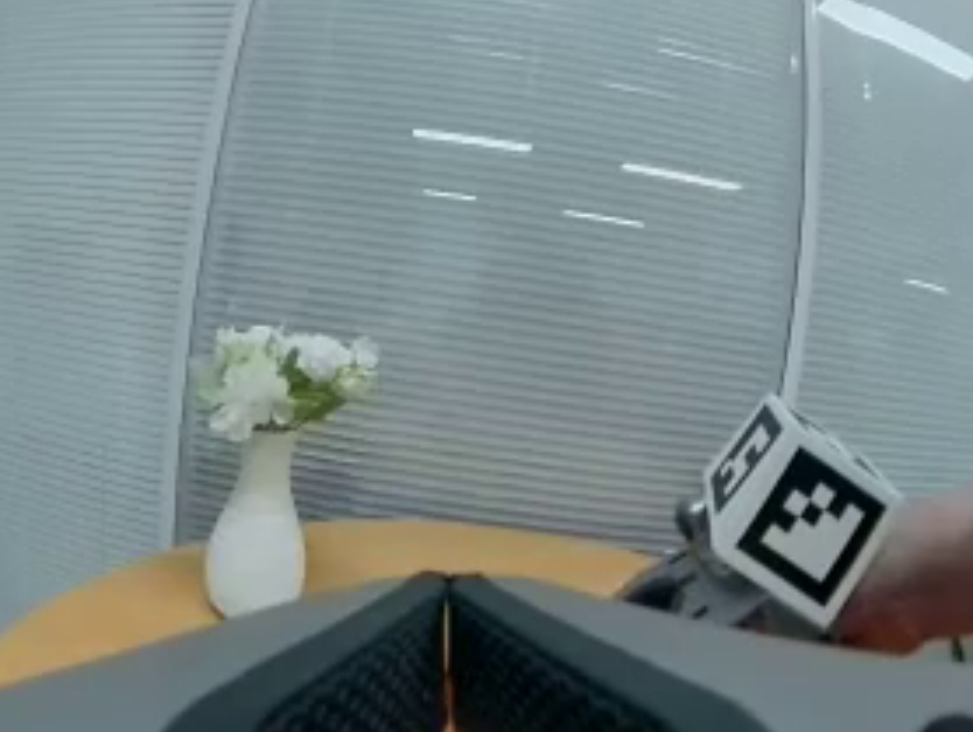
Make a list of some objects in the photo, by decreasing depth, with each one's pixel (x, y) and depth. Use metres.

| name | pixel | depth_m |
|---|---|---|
| white vase | [257, 544] | 0.477 |
| white flower bouquet | [274, 380] | 0.452 |

